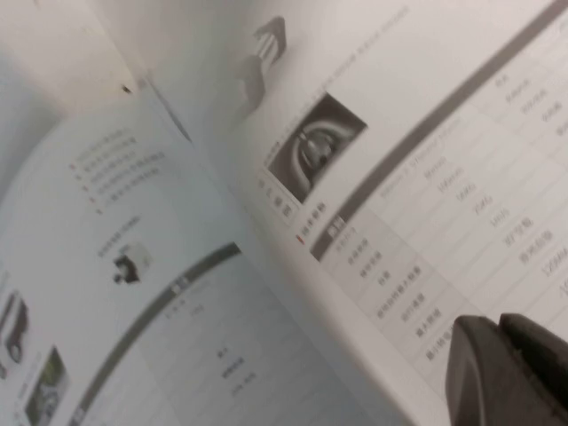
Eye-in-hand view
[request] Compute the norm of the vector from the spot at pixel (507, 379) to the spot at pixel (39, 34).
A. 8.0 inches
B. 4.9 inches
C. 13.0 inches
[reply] C
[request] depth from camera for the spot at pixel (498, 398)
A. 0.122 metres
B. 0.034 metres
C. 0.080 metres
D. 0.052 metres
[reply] C
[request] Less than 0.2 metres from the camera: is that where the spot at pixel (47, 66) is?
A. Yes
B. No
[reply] B
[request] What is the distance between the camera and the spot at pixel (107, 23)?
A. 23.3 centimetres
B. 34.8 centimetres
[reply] B
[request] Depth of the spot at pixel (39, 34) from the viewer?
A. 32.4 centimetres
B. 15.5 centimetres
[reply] A
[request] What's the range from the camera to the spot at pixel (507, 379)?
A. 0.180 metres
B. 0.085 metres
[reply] B
